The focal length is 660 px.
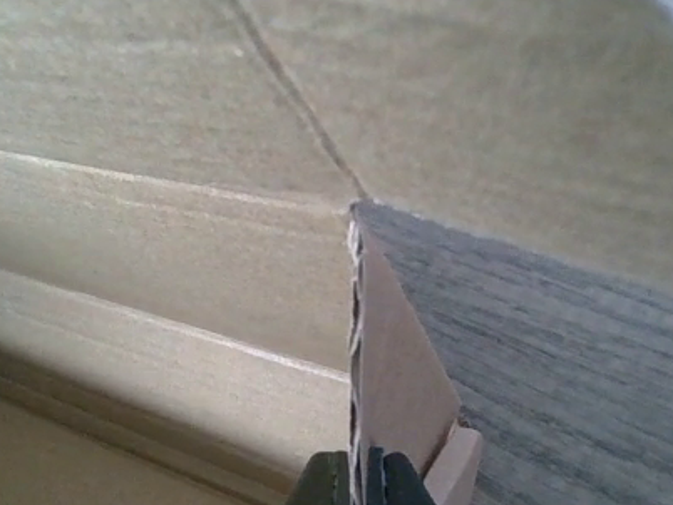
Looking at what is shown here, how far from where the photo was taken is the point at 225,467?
182 mm

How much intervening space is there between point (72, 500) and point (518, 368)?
0.125 metres

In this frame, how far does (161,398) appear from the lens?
18.8cm

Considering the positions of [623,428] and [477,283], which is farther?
[477,283]

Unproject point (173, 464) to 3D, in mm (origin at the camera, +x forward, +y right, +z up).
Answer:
(186, -46, -60)

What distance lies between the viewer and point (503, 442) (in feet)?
0.553

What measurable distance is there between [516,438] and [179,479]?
9.3cm

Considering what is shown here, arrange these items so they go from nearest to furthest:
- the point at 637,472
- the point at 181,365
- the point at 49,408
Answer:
the point at 637,472
the point at 181,365
the point at 49,408

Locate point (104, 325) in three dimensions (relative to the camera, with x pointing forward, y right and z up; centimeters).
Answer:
(19.3, -6.8, -2.1)

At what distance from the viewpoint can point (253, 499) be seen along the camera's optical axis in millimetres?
175

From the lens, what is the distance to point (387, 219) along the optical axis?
209 millimetres

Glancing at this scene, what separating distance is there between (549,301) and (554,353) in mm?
15

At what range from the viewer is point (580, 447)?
16.1cm

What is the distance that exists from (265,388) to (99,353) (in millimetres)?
59

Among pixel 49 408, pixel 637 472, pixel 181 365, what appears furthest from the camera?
pixel 49 408

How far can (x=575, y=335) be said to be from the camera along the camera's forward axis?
17.3 centimetres

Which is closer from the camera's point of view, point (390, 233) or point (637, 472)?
point (637, 472)

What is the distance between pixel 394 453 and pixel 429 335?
100mm

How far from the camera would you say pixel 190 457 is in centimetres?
18.6

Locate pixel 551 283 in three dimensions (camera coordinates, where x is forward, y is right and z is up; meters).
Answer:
(0.181, 0.060, -0.009)

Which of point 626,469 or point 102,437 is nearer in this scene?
point 626,469

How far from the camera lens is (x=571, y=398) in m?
0.167
